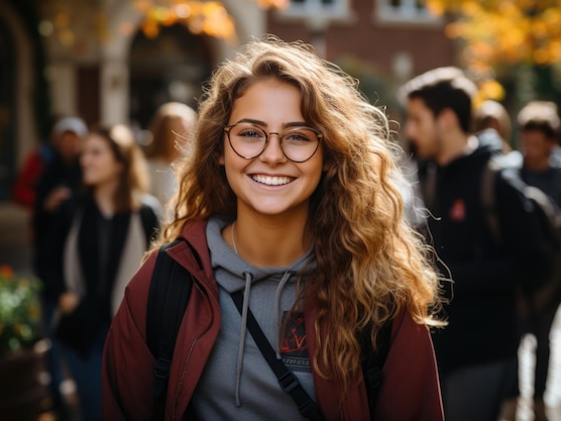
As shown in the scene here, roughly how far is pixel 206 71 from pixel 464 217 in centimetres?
1523

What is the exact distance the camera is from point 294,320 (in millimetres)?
2103

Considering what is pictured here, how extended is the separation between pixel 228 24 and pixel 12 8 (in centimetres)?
941

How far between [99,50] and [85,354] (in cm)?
1274

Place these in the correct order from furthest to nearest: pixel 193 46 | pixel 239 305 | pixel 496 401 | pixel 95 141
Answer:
pixel 193 46
pixel 95 141
pixel 496 401
pixel 239 305

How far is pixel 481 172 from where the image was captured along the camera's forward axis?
3.58m

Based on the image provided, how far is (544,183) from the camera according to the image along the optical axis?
587 cm

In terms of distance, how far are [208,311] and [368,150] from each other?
2.44ft

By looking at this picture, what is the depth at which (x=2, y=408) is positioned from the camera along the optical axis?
4405mm

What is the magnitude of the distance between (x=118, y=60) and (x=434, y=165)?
13330 millimetres

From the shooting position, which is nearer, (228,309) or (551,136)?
(228,309)

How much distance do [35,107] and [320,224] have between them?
13258 mm

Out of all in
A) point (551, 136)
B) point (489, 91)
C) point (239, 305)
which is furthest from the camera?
point (489, 91)

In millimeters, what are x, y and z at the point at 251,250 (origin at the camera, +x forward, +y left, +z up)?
(2254, 88, -124)

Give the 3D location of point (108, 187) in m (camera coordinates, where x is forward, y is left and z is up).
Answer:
(4.40, 1.03, 0.14)

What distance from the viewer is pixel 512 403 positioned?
18.0 ft

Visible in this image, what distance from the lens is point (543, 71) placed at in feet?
74.4

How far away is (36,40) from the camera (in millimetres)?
14327

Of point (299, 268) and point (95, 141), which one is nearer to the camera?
point (299, 268)

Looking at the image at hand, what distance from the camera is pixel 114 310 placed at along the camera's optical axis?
4.17 metres

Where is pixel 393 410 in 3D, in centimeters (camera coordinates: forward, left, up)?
(203, -31, -55)

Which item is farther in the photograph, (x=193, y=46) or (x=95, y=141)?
(x=193, y=46)

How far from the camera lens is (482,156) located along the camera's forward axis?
11.9 feet
